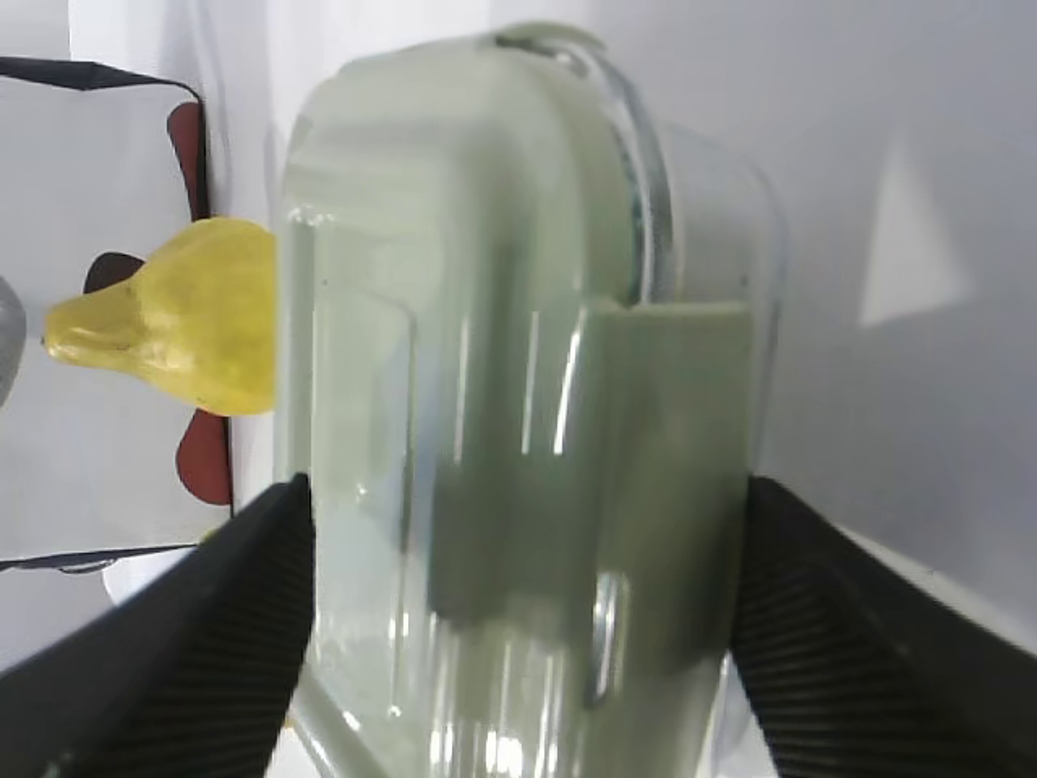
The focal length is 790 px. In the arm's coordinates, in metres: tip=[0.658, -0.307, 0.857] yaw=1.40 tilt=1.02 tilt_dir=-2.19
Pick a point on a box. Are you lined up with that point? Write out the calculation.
Box: at (519, 407)
Going straight down, the gripper lands at: (514, 525)
Error right in the image ≈ 0.017 m
Error up in the image ≈ 0.020 m
Image right, in the arm's axes = (cos(yaw), sin(yaw)) = (cos(1.40), sin(1.40)) = (0.170, 0.985)
Image up, in the arm's axes = (-sin(yaw), cos(yaw)) = (-0.985, 0.170)
Move = error right · image right + error up · image up = 0.017 · (0.170, 0.985) + 0.020 · (-0.985, 0.170) = (-0.017, 0.020) m
Target = tip + move = (0.658, -0.307) + (-0.017, 0.020) = (0.641, -0.287) m
Length of the move = √((-0.017)² + 0.020²) = 0.026 m
Lined up (within 0.02 m)? 0.026 ≥ 0.02, so no
